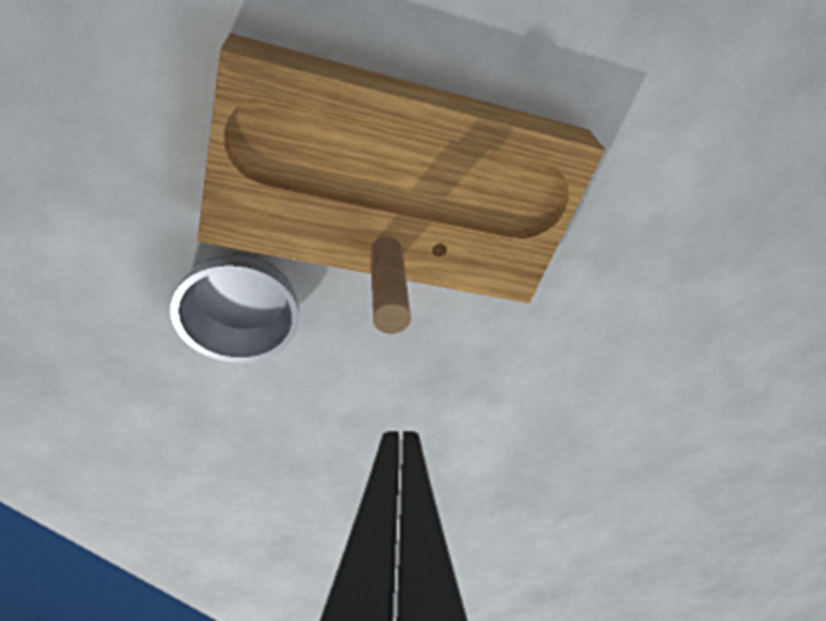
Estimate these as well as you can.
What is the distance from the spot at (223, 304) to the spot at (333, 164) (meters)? 0.119
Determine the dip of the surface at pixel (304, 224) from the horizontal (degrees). 0
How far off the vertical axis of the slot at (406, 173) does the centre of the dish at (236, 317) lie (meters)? 0.129
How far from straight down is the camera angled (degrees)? 39
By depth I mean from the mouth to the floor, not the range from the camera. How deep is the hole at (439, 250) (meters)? 0.004
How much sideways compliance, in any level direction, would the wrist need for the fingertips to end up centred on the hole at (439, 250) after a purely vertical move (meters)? 0.054
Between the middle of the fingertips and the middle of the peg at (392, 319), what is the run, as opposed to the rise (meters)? 0.044
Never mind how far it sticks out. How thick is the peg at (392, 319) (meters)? 0.017
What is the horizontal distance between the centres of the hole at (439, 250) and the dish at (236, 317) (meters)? 0.120
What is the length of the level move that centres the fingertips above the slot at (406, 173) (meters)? 0.013
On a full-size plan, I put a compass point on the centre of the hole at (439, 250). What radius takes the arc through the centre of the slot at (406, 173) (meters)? 0.049
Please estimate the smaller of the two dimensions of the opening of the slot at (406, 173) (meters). 0.046
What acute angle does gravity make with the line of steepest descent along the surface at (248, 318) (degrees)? 90
